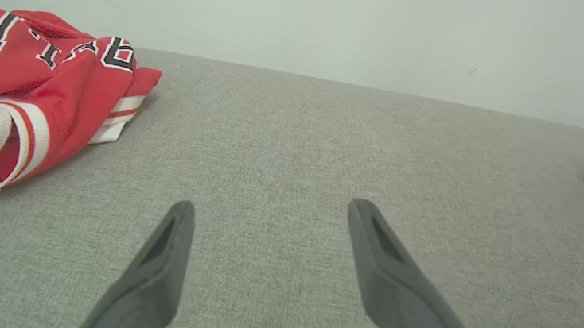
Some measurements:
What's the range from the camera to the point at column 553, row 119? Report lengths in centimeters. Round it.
66 centimeters.

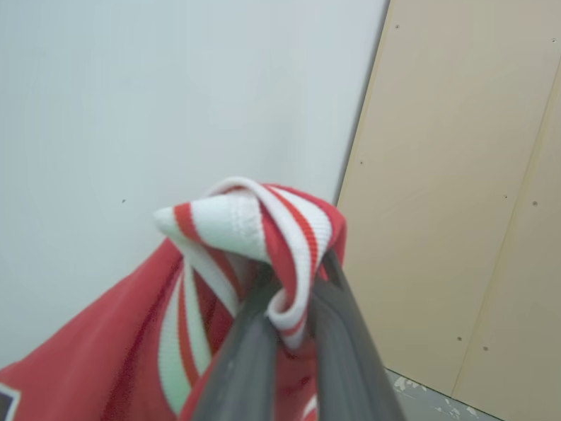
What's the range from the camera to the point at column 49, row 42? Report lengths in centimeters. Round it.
45 centimeters.

